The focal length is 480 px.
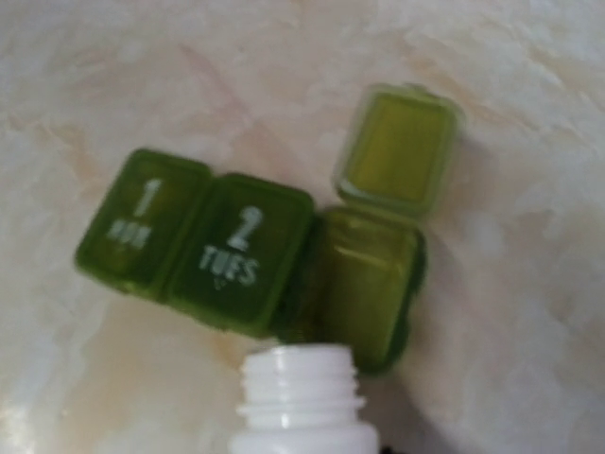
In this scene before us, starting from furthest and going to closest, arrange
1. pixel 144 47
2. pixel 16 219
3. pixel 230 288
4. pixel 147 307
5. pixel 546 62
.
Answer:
pixel 144 47 > pixel 546 62 > pixel 16 219 > pixel 147 307 > pixel 230 288

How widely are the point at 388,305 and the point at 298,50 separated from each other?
0.132 meters

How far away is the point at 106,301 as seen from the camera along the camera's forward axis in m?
0.140

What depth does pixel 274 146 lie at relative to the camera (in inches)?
6.74

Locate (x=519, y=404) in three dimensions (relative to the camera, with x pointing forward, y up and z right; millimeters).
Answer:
(116, -47, 58)

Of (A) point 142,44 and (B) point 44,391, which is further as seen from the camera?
(A) point 142,44

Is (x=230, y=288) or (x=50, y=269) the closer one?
(x=230, y=288)

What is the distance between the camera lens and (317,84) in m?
0.189

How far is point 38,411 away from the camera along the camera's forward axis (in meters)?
0.121

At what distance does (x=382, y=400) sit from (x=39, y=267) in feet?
0.380

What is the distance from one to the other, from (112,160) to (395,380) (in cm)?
12.6

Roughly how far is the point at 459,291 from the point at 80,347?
0.112 meters

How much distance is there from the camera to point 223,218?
4.90 inches

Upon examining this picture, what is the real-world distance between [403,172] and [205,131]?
0.079 metres

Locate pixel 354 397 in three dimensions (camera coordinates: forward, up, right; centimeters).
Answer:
(8.8, -3.2, 1.1)

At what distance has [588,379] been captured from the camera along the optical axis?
0.117 metres

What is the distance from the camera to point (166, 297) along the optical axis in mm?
115

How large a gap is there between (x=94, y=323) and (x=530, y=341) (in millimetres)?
126

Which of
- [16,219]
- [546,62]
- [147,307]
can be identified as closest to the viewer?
[147,307]

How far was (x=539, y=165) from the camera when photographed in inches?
6.29

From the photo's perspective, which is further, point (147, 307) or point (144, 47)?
point (144, 47)

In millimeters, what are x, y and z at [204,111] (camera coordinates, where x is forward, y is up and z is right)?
(184, 45, -36)

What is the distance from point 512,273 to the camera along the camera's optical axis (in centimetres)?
13.7
